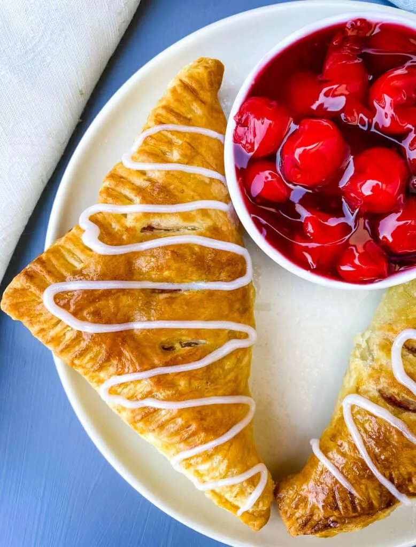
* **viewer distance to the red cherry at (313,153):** 25 cm
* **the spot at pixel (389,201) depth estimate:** 25 cm
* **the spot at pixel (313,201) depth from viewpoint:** 26 cm
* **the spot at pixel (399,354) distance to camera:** 28 cm
